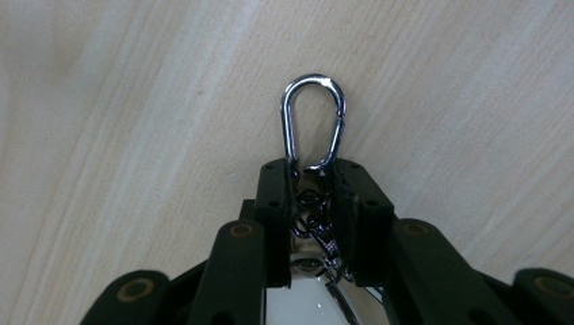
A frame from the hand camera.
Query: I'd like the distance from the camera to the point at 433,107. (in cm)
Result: Its depth is about 10.0 cm.
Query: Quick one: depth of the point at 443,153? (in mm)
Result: Roughly 104 mm.
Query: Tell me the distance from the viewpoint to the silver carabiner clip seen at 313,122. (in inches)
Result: 4.0 in or so.
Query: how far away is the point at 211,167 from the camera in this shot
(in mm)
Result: 110 mm.
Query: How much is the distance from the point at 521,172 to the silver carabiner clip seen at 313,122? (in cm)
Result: Roughly 7.6 cm in a straight line.
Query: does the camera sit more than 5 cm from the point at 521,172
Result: Yes
